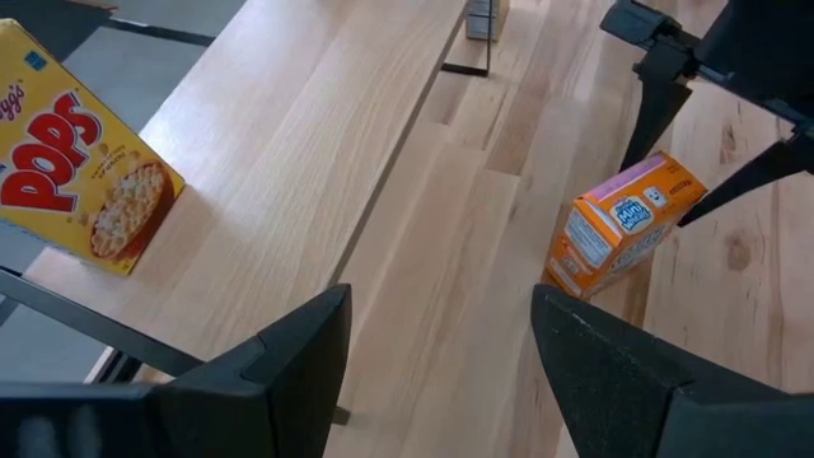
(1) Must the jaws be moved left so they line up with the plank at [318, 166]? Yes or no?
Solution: Yes.
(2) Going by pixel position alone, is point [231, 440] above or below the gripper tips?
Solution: Below.
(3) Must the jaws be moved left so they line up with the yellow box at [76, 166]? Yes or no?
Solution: Yes.
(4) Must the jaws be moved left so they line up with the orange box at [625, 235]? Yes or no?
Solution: No.
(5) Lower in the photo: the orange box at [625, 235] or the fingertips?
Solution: The fingertips.
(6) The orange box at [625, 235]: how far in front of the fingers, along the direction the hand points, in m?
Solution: 0.137
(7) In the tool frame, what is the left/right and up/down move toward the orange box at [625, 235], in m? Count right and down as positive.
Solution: [0.120, 0.032]
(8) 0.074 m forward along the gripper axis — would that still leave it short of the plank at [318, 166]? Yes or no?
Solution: Yes.
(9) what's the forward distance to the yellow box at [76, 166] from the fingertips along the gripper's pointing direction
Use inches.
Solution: 4.4
